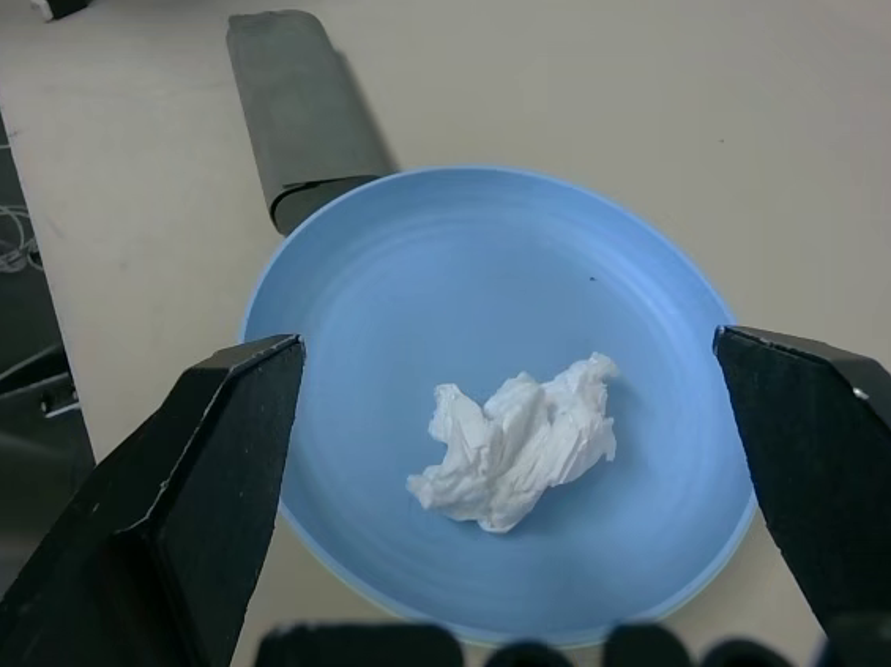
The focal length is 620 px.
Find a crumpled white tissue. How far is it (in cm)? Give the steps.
Position in the image: (513, 439)
Edge pixels: (425, 468), (612, 429)
Size in pixels = sqrt((612 - 425)^2 + (468 - 429)^2) = 191 px
True size ≈ 6.2 cm
Distance = focal length * true size / size in pixels = 620 * 6.2 / 191 = 20.1 cm
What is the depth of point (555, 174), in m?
0.334
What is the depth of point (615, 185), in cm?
33.2
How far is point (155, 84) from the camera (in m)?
0.358
